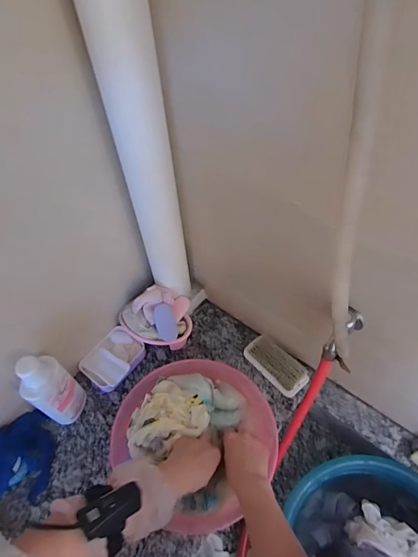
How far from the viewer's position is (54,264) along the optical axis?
66.8cm

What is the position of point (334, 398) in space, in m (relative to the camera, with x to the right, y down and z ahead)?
(0.257, 0.246, 0.763)

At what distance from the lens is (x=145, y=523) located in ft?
1.476

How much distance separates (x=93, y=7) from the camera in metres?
0.402

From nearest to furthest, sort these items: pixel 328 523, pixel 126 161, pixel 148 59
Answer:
pixel 148 59 → pixel 126 161 → pixel 328 523

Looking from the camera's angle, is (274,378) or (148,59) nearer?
(148,59)

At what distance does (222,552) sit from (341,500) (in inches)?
10.26

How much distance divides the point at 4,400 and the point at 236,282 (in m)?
0.483

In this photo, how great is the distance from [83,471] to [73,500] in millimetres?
285

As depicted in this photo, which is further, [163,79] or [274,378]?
[274,378]

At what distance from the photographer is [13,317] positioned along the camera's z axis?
0.619 metres

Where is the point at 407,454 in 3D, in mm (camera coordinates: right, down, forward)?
(373, 330, 693)

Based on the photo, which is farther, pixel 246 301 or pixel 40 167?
pixel 246 301

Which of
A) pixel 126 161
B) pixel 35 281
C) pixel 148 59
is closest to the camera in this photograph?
pixel 148 59

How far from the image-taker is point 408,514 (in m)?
0.709

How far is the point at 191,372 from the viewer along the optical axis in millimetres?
709

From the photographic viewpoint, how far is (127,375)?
79.8 cm

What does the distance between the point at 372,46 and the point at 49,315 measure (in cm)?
62.7

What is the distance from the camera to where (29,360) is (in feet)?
1.956

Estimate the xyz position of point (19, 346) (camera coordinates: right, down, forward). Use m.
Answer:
(-0.326, 0.119, 0.645)

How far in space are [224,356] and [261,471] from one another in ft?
0.955

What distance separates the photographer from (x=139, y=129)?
20.59 inches

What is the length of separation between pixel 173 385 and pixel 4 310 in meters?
0.302
